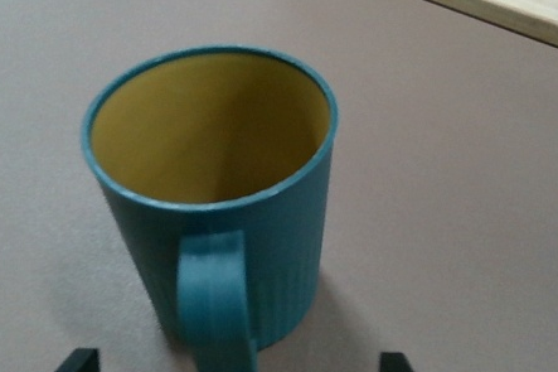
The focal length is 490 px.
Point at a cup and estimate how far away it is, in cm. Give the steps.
Position in the image: (207, 144)
Edge pixels: (175, 52), (298, 323)
Span in pixels = √((298 - 175)² + (323 - 52)²) = 298 px
Physical span ≈ 11.7 cm
Depth = focal length × physical span / span in pixels = 490 × 11.7 / 298 = 19.2 cm
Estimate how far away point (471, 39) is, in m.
0.36
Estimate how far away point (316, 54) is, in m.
0.35
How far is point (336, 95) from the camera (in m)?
0.32
